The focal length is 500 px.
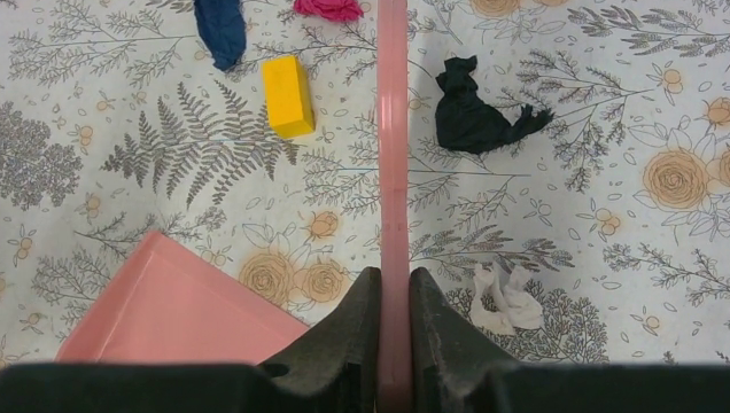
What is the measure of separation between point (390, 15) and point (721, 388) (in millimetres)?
147

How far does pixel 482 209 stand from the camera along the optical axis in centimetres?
32.6

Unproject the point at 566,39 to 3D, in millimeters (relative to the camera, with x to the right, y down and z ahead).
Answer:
(141, -117, 341)

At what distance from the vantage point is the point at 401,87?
15.1 cm

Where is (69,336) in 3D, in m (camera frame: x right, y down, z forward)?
(-0.211, 0.094, 0.366)

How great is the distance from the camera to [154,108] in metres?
0.397

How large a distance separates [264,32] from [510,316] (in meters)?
0.278

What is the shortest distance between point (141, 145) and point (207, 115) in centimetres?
5.6

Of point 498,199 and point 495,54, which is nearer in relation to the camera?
point 498,199

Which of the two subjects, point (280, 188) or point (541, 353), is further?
point (280, 188)

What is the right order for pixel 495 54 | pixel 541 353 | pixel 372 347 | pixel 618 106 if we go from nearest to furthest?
pixel 372 347
pixel 541 353
pixel 618 106
pixel 495 54

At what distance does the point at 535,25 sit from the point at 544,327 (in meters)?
0.210

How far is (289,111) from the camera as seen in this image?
0.344m

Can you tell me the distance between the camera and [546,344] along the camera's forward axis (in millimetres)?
299

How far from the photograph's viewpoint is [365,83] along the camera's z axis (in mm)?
364

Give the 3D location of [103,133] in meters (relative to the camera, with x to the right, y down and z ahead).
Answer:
(-0.203, -0.057, 0.401)

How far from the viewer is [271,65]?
35.5cm

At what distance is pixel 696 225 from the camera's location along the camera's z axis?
296 millimetres

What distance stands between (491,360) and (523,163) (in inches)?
10.57

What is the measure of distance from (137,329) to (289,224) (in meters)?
0.131

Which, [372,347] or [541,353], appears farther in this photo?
[541,353]

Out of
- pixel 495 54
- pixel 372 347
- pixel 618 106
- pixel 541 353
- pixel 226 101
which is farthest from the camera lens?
pixel 226 101

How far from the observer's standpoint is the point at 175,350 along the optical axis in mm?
348
